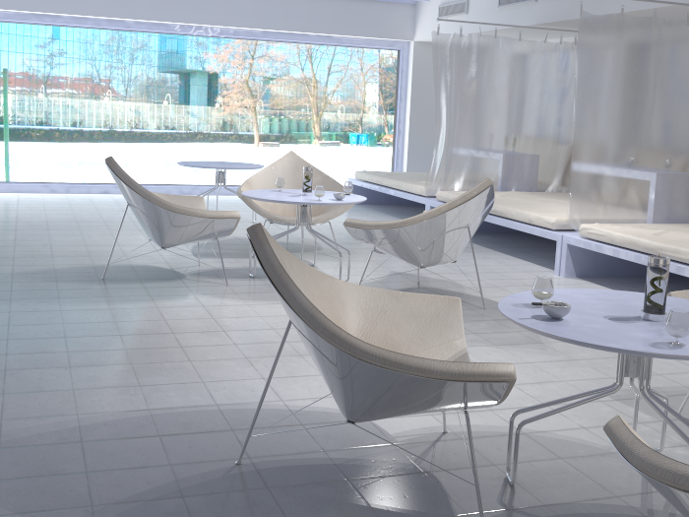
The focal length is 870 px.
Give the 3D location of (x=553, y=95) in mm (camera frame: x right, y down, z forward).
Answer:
(2045, -1599, 8504)

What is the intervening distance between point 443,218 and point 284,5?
6160mm

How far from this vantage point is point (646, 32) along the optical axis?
6.17 m

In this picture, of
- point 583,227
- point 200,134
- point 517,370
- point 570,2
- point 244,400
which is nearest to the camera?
point 244,400

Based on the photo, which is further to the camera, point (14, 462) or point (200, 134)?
point (200, 134)

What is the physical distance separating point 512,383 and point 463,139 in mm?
6178

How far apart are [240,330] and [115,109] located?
797 cm

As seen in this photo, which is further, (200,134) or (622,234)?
(200,134)

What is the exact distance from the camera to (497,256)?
23.0ft

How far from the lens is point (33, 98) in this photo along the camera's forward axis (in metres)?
11.1

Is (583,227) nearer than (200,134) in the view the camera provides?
Yes

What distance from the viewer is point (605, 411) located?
3.43m

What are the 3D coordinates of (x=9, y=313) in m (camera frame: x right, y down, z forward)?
(-1.70, 0.28, 4.43)

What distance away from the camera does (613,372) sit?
155 inches

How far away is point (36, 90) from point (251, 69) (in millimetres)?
2869

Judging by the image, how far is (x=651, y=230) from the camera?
5.85m

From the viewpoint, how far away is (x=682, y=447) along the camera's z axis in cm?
309

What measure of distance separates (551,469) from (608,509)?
11.4 inches

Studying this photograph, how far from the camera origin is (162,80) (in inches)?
459

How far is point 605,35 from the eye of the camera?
6.04 m

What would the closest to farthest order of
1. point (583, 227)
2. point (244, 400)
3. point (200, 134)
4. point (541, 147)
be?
point (244, 400)
point (583, 227)
point (541, 147)
point (200, 134)

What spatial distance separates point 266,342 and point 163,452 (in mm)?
1378

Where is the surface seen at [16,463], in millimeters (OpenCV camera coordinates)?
(-996, 620, 2663)
